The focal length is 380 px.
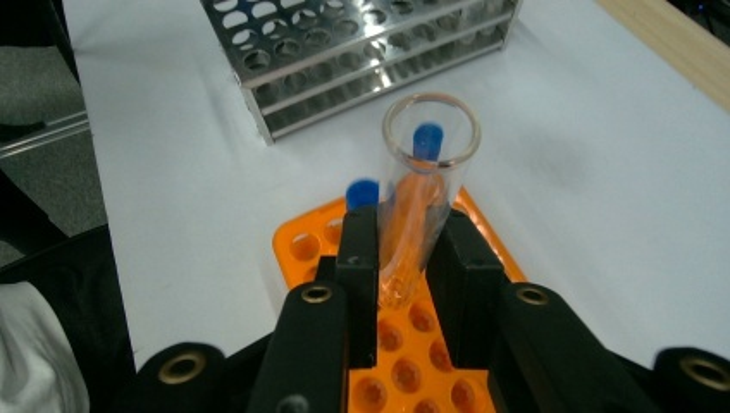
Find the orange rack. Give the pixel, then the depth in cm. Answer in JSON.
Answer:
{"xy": [405, 343], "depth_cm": 20.0}

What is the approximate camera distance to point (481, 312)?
2.91 inches

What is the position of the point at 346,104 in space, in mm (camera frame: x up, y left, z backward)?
(88, 15, -322)

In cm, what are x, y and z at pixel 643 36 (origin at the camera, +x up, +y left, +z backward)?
(17.8, -29.2, -39.0)

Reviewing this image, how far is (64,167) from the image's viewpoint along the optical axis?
111.9cm

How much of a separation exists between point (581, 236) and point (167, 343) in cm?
30.1

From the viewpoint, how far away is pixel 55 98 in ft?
4.053

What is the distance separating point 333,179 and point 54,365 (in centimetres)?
29.9

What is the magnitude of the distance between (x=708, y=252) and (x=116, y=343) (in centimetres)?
50.8

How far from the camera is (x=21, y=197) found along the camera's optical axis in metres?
0.459

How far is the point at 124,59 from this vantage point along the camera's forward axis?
370mm

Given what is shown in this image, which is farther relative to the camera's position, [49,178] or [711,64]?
[49,178]

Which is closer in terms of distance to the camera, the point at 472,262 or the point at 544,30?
the point at 472,262

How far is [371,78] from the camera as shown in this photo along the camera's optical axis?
325mm

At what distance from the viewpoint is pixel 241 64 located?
0.856 ft

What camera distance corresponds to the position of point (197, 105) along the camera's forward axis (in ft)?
1.121

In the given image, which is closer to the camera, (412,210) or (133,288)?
(412,210)

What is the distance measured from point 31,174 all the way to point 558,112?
55.38 inches
